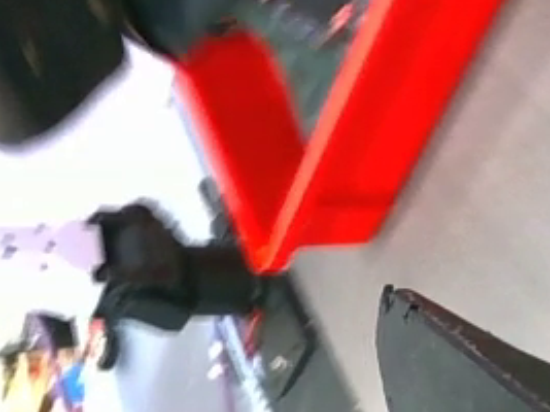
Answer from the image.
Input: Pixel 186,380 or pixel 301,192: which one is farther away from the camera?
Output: Pixel 186,380.
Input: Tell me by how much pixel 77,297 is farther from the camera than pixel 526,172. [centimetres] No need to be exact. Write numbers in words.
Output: Sixteen centimetres.
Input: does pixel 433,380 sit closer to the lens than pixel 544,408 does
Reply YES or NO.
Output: NO.
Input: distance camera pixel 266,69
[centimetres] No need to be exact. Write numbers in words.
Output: Sixty-seven centimetres.
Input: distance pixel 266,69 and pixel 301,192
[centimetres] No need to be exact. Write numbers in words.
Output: Twenty-five centimetres.
